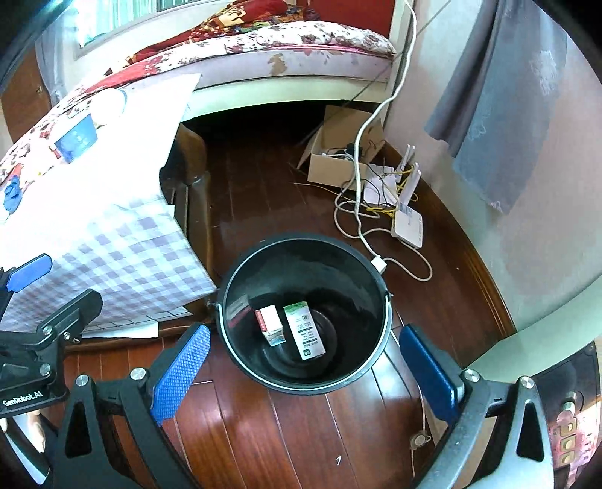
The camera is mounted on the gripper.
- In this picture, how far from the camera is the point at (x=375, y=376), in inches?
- 18.5 in.
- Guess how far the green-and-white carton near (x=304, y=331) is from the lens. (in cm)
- 47.9 cm.
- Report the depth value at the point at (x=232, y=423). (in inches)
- 15.6 in.
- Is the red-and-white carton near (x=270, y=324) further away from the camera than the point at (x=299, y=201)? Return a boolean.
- False
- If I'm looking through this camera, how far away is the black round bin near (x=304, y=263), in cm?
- 41.8 cm.
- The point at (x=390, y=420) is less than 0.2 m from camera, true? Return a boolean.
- False
